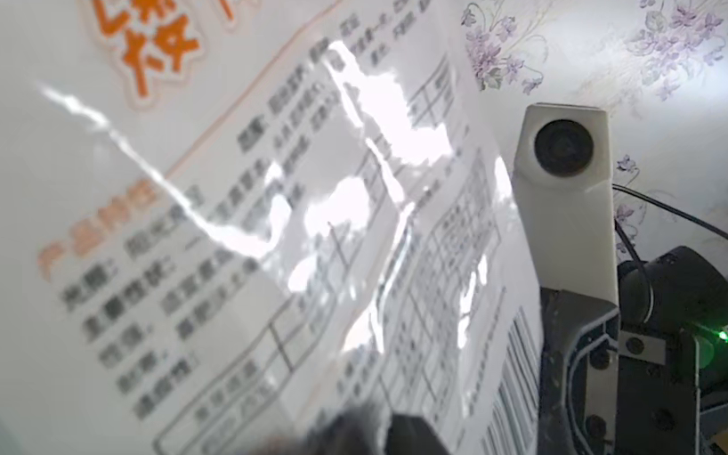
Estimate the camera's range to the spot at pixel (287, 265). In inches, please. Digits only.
3.2
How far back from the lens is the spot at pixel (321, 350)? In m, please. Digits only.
0.089
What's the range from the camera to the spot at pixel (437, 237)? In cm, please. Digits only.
12.1
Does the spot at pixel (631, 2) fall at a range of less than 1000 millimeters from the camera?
yes
